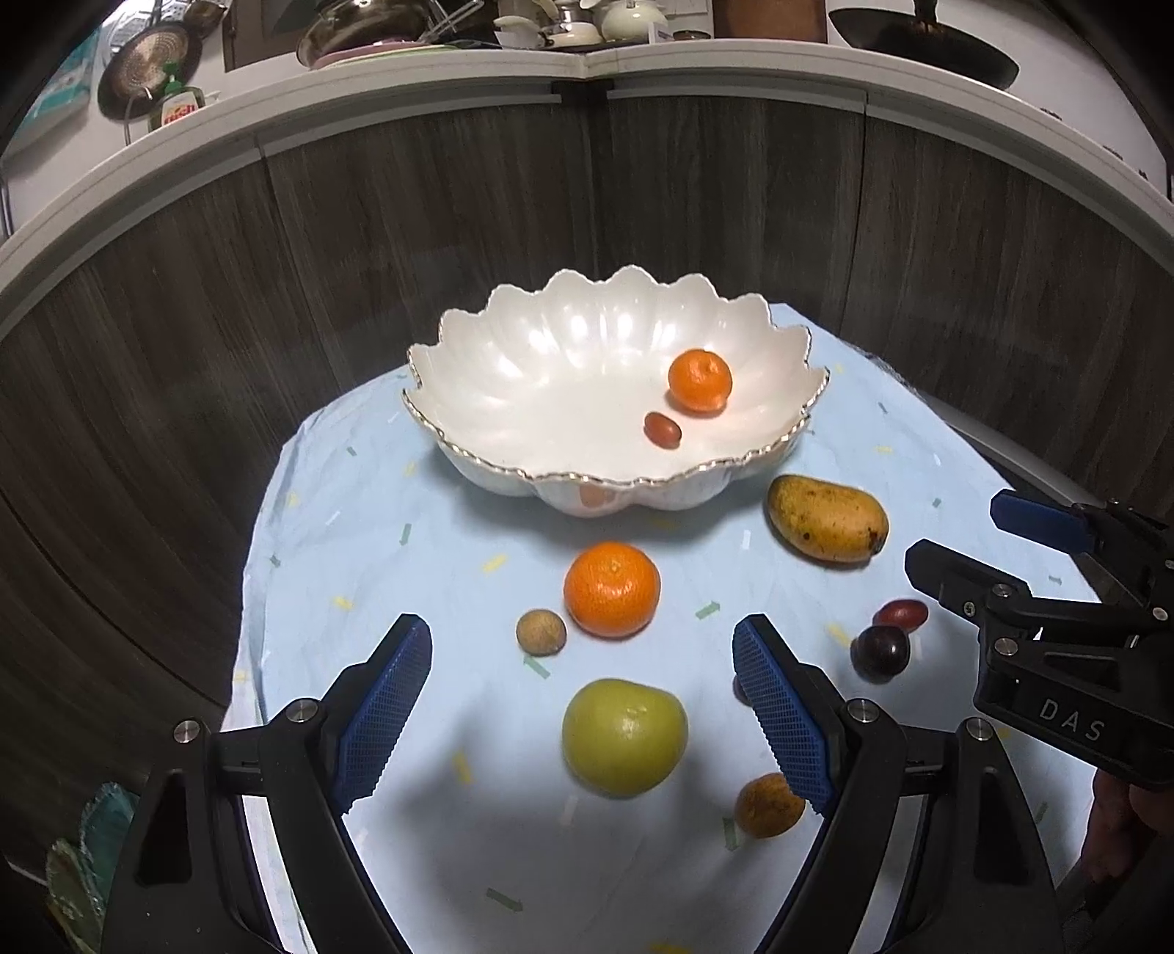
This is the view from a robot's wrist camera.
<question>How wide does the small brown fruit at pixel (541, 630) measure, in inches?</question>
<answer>Somewhere near 0.9 in.</answer>
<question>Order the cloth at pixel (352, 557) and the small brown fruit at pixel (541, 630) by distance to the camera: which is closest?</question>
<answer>Looks like the small brown fruit.</answer>
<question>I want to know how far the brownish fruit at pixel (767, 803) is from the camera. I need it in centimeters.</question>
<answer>That's 13.0 cm.</answer>
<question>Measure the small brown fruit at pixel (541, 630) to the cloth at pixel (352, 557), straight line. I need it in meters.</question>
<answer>Around 0.134 m, point to point.</answer>
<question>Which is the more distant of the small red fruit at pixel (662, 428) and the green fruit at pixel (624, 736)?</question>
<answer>the small red fruit</answer>
